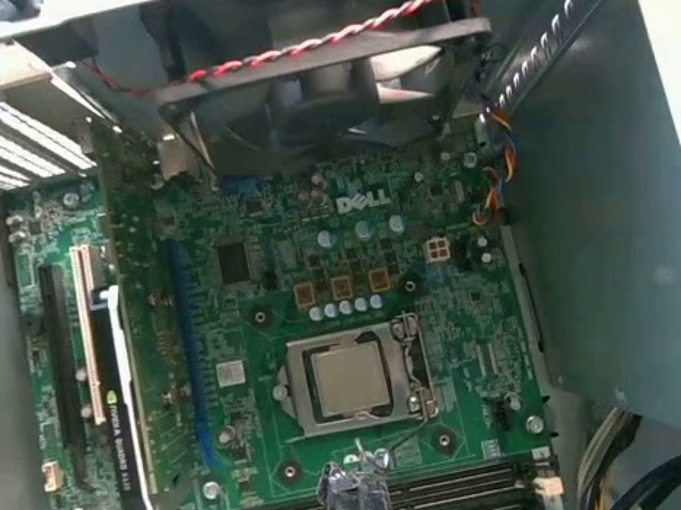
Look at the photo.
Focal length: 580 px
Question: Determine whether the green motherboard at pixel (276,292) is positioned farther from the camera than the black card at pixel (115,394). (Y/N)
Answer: Y

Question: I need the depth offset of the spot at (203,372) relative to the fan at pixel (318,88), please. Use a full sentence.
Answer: With the fan at pixel (318,88) set to zero depth, the spot at (203,372) sits at 104 mm.

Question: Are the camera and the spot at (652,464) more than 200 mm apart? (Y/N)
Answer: Y

